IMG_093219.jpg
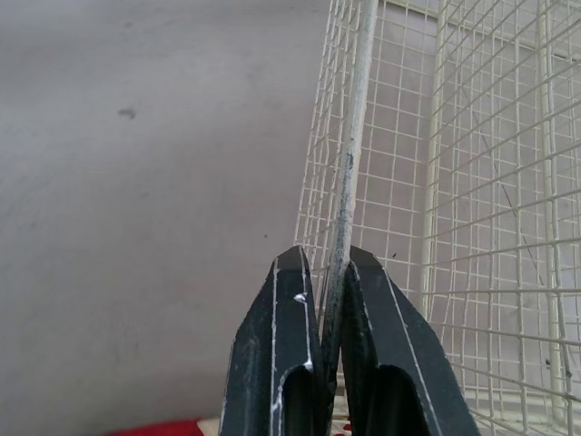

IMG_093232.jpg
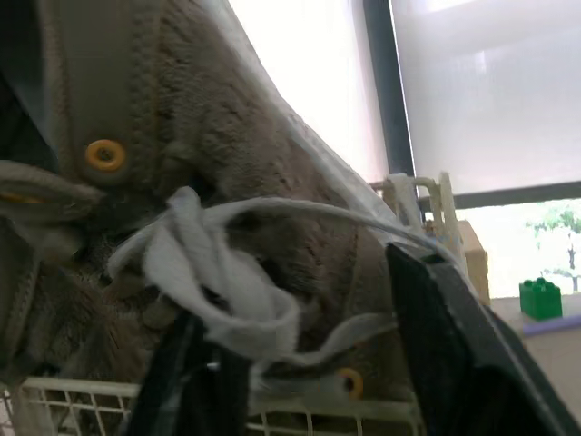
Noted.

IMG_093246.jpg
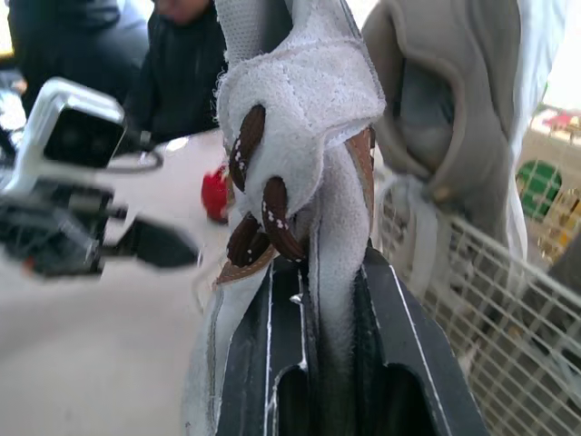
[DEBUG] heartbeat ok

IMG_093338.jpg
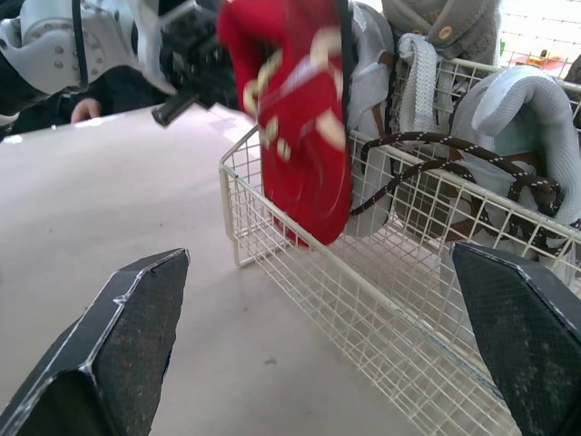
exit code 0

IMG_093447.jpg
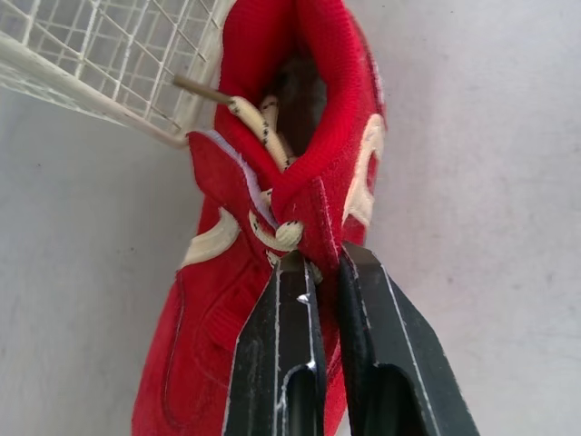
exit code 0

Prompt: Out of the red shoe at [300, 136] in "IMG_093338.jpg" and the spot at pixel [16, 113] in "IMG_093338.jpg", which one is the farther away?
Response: the spot at pixel [16, 113] in "IMG_093338.jpg"

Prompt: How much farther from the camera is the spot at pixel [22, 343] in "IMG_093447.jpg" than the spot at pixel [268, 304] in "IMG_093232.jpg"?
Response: 9.9 centimetres

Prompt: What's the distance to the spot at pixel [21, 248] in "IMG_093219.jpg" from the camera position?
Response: 16.5 centimetres

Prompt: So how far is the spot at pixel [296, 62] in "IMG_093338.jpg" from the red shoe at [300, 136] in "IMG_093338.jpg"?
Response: 3.9 centimetres

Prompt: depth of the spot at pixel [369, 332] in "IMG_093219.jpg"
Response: 6.4 centimetres

